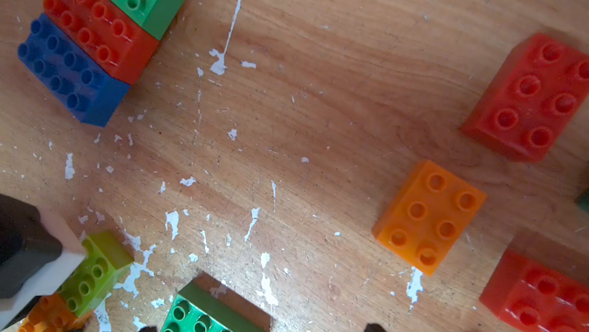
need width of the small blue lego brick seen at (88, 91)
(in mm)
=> 31 mm.
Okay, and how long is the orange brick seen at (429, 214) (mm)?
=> 47 mm.
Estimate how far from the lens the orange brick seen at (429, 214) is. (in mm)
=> 147 mm.
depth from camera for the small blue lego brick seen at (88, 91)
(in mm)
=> 170 mm.
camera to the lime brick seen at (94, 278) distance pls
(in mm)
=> 195 mm.
